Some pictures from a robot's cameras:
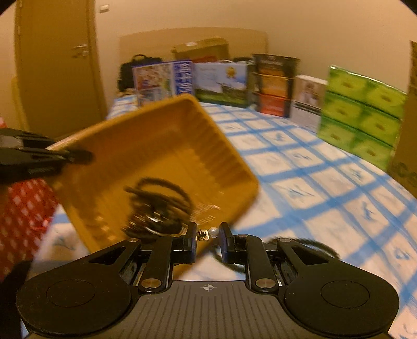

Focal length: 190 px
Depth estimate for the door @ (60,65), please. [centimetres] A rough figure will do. 114 cm
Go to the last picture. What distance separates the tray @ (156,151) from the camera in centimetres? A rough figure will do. 33 cm
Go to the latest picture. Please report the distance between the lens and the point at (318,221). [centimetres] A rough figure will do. 28 cm
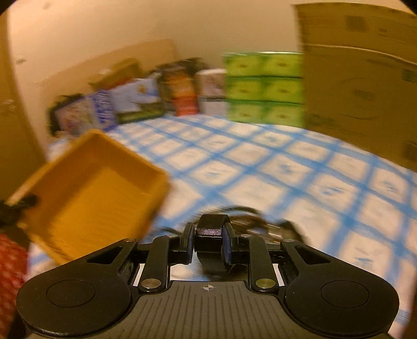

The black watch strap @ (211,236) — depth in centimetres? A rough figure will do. 11 cm
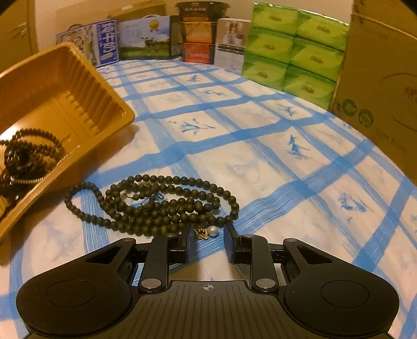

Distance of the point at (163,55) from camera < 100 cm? yes
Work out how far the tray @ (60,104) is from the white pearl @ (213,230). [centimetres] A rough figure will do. 31 cm
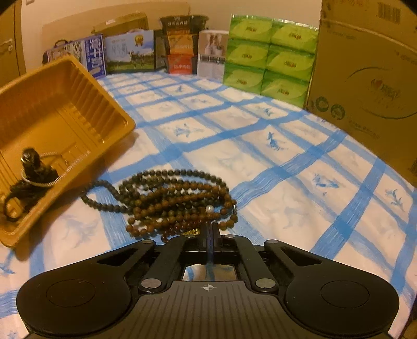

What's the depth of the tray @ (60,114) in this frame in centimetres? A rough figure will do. 26 cm
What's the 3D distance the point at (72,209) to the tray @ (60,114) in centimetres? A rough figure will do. 20 cm
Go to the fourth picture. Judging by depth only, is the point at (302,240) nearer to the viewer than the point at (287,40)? yes
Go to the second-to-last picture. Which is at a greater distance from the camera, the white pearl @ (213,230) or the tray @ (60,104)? the tray
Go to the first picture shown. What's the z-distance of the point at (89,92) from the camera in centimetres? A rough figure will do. 139 cm
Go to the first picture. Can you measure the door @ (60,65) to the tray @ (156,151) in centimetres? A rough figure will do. 178 cm
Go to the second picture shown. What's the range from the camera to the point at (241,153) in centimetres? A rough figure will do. 48 cm
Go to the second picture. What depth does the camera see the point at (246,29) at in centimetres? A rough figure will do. 102 cm
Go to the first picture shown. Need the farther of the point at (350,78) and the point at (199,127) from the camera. the point at (350,78)
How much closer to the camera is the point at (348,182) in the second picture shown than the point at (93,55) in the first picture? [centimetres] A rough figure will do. 88 cm
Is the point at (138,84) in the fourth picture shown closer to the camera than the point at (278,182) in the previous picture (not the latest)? no
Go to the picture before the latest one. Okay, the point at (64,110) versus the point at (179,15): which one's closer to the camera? the point at (64,110)
